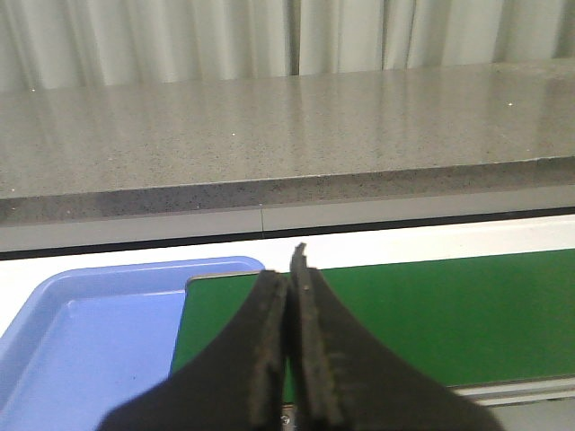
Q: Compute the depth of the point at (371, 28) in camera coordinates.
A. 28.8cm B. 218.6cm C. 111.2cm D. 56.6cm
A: C
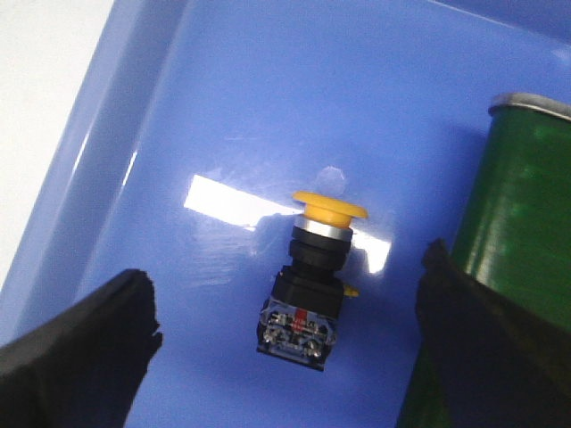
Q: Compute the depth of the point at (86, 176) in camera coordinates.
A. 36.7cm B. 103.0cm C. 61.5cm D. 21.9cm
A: D
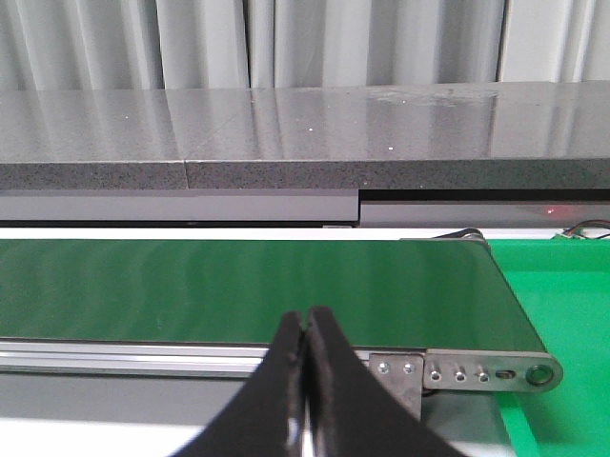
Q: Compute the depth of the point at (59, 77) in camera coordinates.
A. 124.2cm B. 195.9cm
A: A
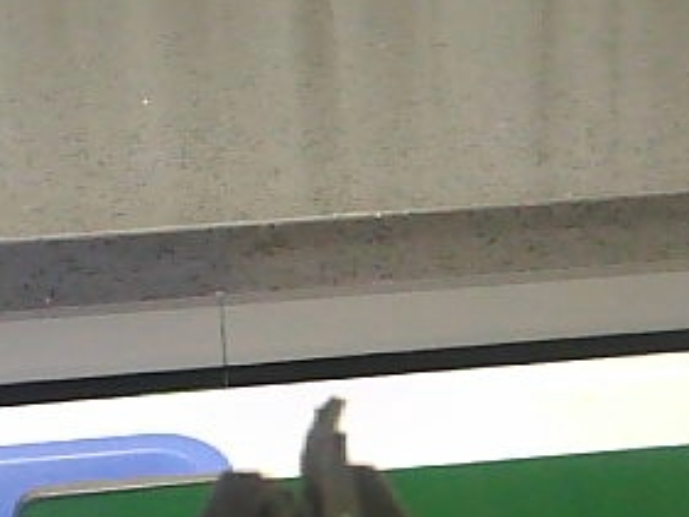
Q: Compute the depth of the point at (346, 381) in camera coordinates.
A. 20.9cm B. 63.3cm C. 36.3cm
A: B
